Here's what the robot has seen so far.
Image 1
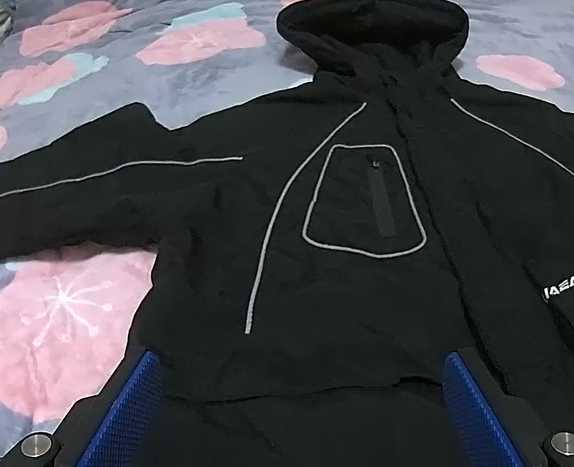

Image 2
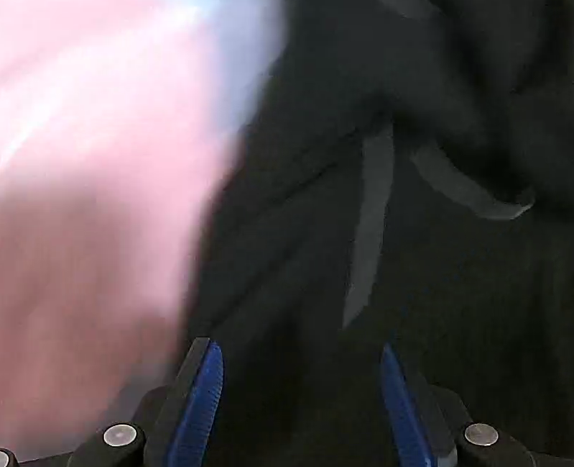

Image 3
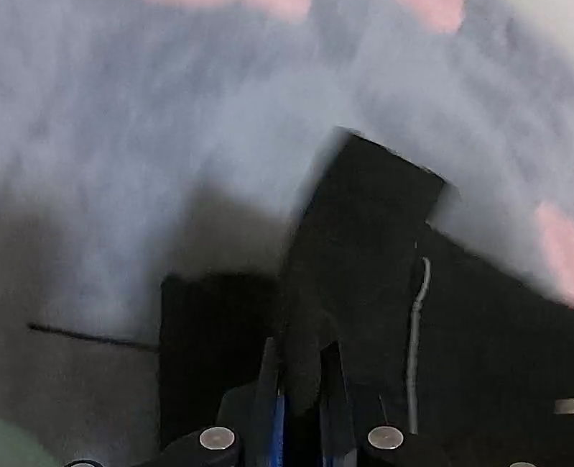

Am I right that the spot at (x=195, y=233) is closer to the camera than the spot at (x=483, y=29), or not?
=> Yes
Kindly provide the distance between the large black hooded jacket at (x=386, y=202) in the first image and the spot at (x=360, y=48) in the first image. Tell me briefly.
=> roughly 31.6 cm
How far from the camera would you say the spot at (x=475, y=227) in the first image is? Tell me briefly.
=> Approximately 35.2 cm.
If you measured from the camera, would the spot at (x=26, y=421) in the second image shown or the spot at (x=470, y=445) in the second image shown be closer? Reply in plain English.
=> Should be the spot at (x=470, y=445) in the second image shown.
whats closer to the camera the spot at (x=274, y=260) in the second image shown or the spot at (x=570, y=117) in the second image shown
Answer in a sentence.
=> That's the spot at (x=274, y=260) in the second image shown.
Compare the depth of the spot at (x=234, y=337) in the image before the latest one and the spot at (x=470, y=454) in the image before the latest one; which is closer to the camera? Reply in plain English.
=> Looks like the spot at (x=470, y=454) in the image before the latest one.
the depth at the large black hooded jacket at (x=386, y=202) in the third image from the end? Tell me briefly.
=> Approximately 38.3 cm.
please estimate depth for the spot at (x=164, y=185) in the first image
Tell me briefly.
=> 38.6 cm.
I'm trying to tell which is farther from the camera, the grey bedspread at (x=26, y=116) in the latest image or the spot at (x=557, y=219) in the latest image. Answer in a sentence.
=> I'd go with the spot at (x=557, y=219) in the latest image.
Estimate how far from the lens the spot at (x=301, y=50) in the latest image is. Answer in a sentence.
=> It's roughly 27.0 cm from the lens.
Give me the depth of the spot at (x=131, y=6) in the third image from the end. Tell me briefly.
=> Roughly 88.0 cm.
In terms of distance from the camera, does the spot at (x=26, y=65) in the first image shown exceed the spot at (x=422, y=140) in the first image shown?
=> Yes
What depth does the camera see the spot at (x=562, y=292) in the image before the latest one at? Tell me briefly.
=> 25.7 cm, roughly.
